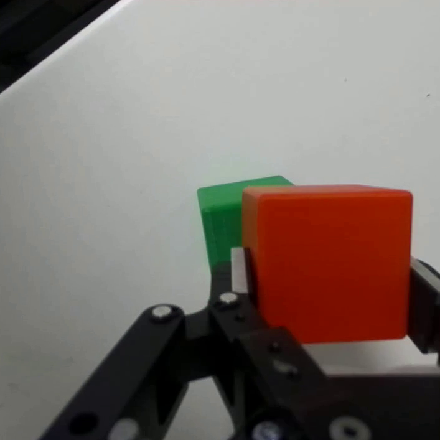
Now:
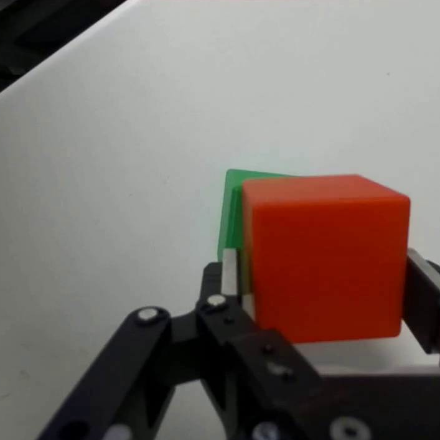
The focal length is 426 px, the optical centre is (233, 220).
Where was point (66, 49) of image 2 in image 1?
[40, 73]
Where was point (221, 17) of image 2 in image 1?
[188, 38]
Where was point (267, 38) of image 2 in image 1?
[232, 56]
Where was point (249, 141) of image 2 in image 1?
[220, 152]
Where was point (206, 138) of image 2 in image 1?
[179, 151]
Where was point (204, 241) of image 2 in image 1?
[183, 248]
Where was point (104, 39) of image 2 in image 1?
[77, 62]
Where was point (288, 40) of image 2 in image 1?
[252, 57]
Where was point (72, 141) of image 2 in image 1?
[51, 160]
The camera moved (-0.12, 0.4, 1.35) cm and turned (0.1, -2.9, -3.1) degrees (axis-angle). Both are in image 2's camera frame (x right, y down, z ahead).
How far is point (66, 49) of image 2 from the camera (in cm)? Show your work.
Match in image 1: (40, 73)
Lens distortion: small
Without the rotation = (40, 73) rotated by (-0.1, 2.9, 3.1) degrees = (73, 67)
Shift in y = 67 - 49 = 18 px
Pixels from centre = 67 - 220 = -153 px
Depth = (focal length · move down - pixels from centre · move ahead) / shift = (426 · 0.4 - (-153) · 1.35) / 18 = (170.4 - (-206.55)) / 18 = 376.95 / 18 = 20.9 cm
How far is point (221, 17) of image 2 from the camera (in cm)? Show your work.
Match in image 1: (188, 38)
Lens distortion: small
Without the rotation = (188, 38) rotated by (-0.1, 2.9, 3.1) degrees = (220, 38)
Shift in y = 38 - 17 = 21 px
Pixels from centre = 38 - 220 = -182 px
Depth = (focal length · move down - pixels from centre · move ahead) / shift = (426 · 0.4 - (-182) · 1.35) / 21 = (170.4 - (-245.7)) / 21 = 416.1 / 21 = 19.8 cm
